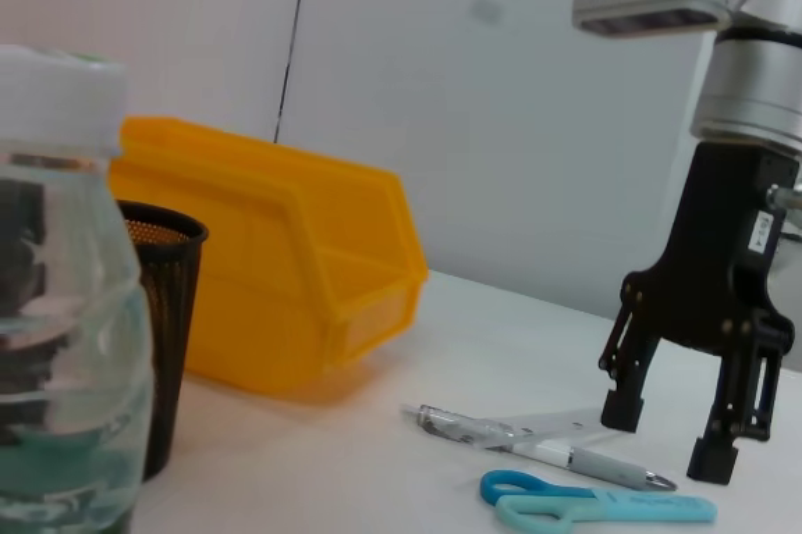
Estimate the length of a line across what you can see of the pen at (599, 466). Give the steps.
True size ≈ 8.0 cm
Endpoints: (523, 443), (675, 490)
Apparent size = √((675 - 523)² + (490 - 443)²) = 159 px
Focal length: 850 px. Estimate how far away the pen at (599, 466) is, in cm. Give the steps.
Distance from the camera = focal length · true size / apparent size = 850 · 8.0 / 159 = 42.8 cm
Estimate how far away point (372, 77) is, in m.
0.858
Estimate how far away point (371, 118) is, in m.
0.864
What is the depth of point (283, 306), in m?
0.440
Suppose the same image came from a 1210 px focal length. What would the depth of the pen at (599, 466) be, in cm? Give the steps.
Distance from the camera = focal length · true size / apparent size = 1210 · 8.0 / 159 = 60.9 cm
